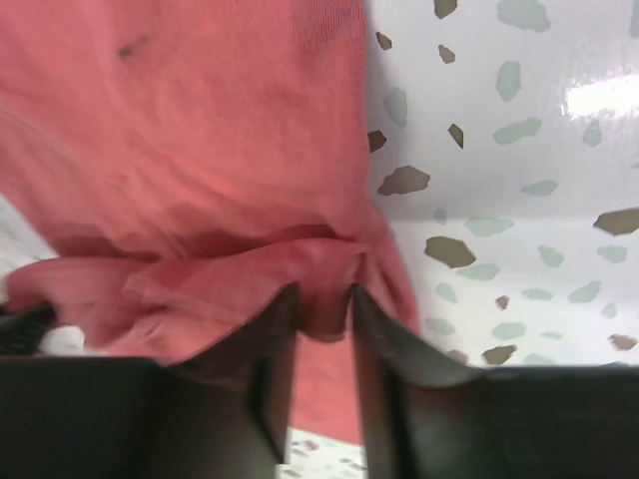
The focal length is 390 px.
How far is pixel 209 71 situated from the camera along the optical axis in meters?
0.130

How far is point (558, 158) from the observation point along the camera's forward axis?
0.416 feet

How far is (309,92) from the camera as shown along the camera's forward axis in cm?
12.7

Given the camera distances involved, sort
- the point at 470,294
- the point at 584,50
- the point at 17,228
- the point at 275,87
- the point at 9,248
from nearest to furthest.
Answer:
the point at 584,50 < the point at 275,87 < the point at 470,294 < the point at 17,228 < the point at 9,248

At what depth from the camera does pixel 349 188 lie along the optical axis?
0.143m

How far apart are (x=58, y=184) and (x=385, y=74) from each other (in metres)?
0.193

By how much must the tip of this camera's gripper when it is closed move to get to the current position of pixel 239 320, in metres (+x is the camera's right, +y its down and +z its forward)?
(-0.034, 0.012, 0.009)

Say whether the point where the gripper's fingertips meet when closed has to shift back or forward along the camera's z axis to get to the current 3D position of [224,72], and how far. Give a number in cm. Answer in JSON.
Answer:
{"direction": "back", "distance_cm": 2.1}

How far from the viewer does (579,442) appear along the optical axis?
3.0 cm

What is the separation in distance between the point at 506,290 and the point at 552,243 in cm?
3.1

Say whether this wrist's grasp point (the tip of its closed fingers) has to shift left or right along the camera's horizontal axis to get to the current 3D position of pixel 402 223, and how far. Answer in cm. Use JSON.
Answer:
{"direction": "right", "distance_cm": 3.3}

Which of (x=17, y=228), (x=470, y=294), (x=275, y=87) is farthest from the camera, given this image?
(x=17, y=228)

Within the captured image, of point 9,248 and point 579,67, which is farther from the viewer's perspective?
point 9,248

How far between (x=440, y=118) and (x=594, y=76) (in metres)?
0.043

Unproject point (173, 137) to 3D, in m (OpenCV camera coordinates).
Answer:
(-0.058, -0.041, 0.148)

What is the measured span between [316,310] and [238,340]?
5.8 centimetres

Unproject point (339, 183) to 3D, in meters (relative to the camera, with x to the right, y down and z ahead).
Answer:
(0.004, -0.023, 0.142)

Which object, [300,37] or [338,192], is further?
[338,192]

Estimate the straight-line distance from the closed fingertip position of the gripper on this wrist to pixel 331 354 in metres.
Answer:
0.048

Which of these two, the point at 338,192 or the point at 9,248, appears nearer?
the point at 338,192

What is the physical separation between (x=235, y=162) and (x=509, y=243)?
0.363 ft

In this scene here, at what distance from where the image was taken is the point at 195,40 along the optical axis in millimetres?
125

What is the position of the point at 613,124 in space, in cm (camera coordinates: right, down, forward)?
(8.5, -3.6, 11.5)

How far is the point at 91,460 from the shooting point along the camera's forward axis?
1.14 inches

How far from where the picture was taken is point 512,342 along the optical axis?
18.8cm

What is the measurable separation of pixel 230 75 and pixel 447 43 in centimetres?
6.9

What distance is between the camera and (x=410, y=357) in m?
0.080
